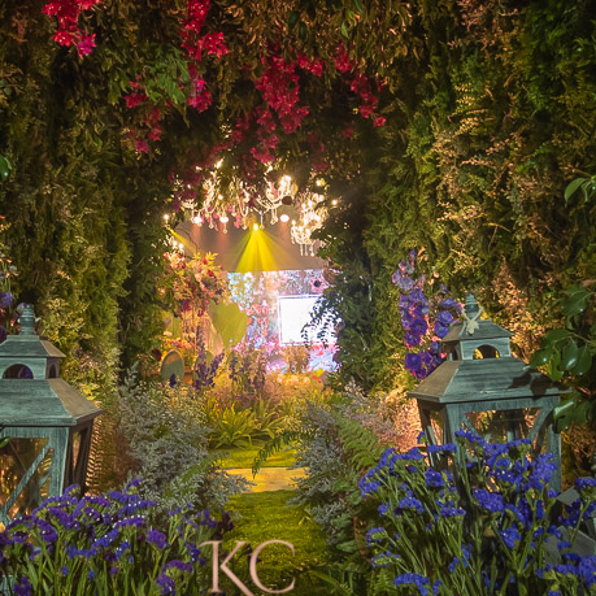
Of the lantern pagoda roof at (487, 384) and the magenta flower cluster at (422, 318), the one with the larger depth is the magenta flower cluster.
